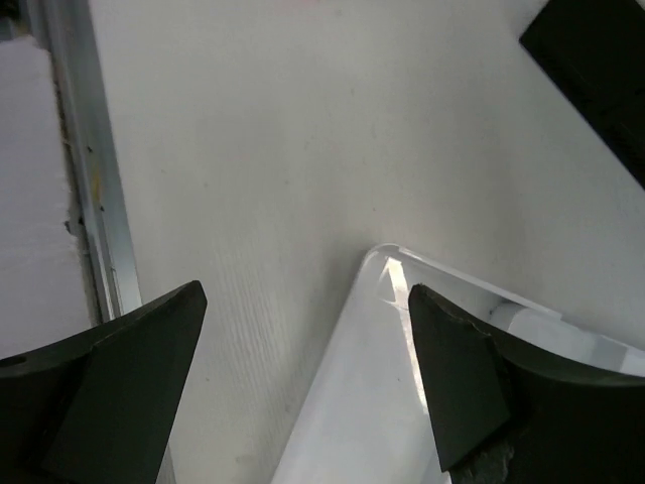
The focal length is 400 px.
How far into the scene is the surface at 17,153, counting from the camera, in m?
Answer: approximately 0.325 meters
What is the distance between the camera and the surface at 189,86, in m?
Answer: approximately 0.322 meters
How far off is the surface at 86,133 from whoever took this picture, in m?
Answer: approximately 0.338 meters
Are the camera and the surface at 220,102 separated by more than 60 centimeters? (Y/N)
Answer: N
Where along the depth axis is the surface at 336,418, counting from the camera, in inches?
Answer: approximately 11.7 inches
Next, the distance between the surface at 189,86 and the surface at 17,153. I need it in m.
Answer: approximately 0.155 meters
